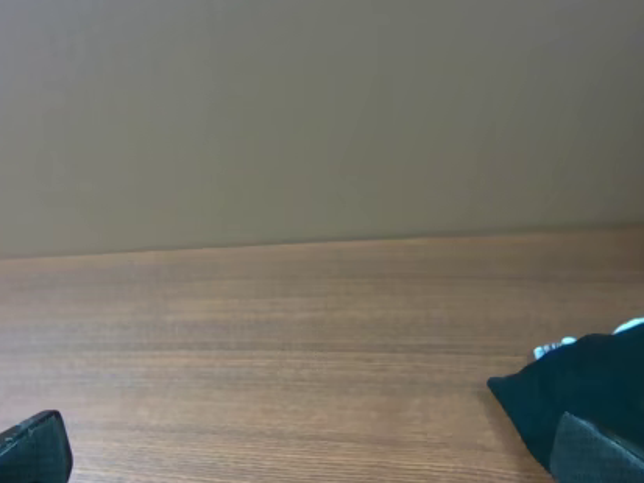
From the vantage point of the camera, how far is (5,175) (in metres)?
0.685

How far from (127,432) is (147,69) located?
1.324 ft

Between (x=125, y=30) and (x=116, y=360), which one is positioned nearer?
(x=116, y=360)

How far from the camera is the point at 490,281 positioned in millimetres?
502

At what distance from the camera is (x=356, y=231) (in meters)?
0.633

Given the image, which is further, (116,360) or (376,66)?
(376,66)

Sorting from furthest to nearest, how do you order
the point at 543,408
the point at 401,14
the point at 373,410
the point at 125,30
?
the point at 125,30 → the point at 401,14 → the point at 373,410 → the point at 543,408

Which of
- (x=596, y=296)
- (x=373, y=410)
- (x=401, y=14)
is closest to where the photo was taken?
(x=373, y=410)

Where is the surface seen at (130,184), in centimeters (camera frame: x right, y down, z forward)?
(-24.8, -7.4, 65.7)

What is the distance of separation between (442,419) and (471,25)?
0.381 metres

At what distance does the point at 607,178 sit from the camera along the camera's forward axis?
0.551m

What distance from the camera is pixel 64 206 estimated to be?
2.268ft

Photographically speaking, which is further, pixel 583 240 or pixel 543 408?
pixel 583 240

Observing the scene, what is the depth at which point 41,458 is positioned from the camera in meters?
0.083

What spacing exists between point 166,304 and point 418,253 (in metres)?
0.288

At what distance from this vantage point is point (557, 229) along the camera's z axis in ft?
1.926

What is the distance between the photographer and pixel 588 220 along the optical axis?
576 mm

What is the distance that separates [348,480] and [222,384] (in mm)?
145

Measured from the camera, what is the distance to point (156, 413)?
39.0cm

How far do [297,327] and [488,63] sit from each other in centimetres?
33.1

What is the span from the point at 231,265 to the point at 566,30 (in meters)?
0.440

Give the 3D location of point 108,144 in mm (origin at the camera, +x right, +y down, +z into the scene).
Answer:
(-268, -122, 637)

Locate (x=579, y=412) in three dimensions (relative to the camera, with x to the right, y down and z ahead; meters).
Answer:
(0.164, 0.109, 0.317)
